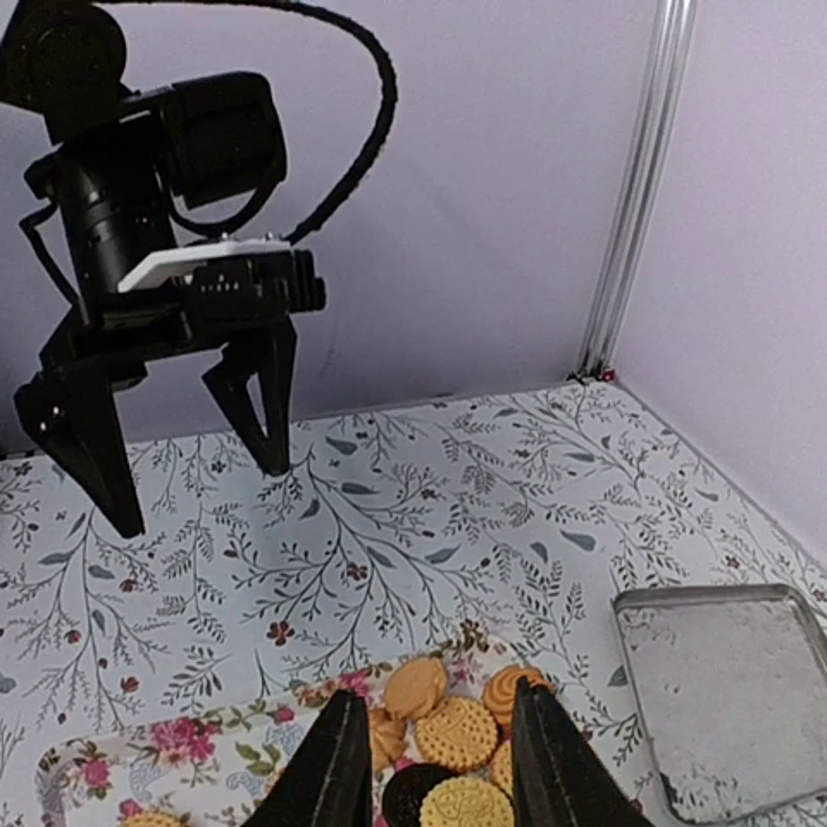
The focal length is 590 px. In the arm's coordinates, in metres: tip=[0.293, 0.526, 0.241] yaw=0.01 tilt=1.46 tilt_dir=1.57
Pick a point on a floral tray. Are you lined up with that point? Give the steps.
Floral tray: pixel (207, 767)
Where the gripper would land if it went straight down: below the image
Gap right in the image ≈ -0.098 m
Gap up in the image ≈ 0.072 m
Image right, in the arm's axes = (cos(yaw), sin(yaw)) = (cos(0.01), sin(0.01)) = (1.000, 0.010)
Image up, in the arm's axes = (-sin(yaw), cos(yaw)) = (-0.010, 1.000)
Move = gap right * image right + gap up * image up = -0.098 * (1.000, 0.010) + 0.072 * (-0.010, 1.000) = (-0.099, 0.071) m
Target = tip + move = (0.293, 0.526) + (-0.099, 0.071) = (0.194, 0.597) m
Distance to move = sqrt((-0.099)^2 + 0.071^2) = 0.122 m
Lined up (within 0.02 m)? 0.122 >= 0.02, so no
